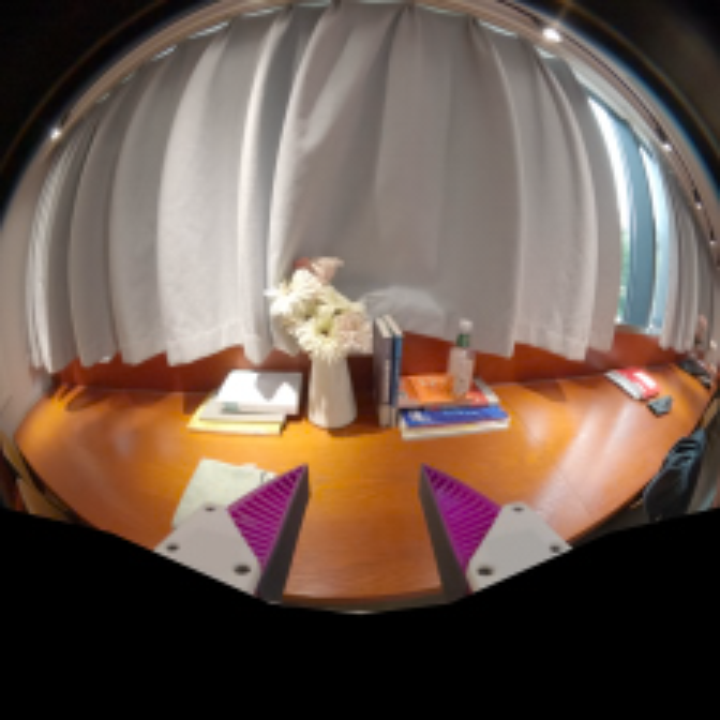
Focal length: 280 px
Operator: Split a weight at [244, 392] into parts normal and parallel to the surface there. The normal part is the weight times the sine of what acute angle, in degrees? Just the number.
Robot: 82
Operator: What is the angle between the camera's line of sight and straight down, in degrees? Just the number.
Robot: 65
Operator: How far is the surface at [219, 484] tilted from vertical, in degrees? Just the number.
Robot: 88
